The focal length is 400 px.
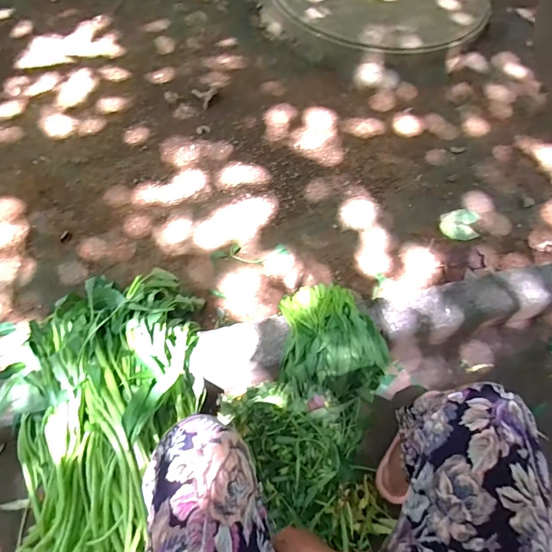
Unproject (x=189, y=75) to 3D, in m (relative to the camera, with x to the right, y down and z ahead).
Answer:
(-0.280, -0.638, 1.304)

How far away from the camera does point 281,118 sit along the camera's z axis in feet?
4.005

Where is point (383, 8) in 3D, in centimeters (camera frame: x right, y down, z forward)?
(35.8, -88.9, 138.3)

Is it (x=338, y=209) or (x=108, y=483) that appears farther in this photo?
(x=338, y=209)

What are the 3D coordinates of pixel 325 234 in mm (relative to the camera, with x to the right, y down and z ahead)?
(123, -101, 1011)

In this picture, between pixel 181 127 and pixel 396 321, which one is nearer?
pixel 396 321

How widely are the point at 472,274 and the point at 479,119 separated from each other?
558 mm

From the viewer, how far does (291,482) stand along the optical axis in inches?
27.85

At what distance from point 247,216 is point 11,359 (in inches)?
24.62

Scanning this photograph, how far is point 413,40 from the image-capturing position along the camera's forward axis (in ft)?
4.197

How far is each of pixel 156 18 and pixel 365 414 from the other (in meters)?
1.500

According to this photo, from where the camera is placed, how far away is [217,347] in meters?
0.861

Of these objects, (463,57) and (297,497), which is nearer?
(297,497)

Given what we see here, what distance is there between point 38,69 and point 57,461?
128.7 cm

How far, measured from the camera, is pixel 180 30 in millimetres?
1438

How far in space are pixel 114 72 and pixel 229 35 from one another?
1.354ft

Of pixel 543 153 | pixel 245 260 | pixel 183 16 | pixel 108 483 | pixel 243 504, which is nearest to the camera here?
pixel 243 504

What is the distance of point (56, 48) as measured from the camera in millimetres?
1363

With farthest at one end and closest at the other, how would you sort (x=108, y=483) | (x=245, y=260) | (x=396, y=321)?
(x=245, y=260)
(x=396, y=321)
(x=108, y=483)

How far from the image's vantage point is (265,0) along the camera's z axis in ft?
4.821

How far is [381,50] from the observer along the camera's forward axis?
4.124ft

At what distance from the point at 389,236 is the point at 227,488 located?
2.588ft

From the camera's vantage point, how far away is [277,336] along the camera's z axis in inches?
29.61
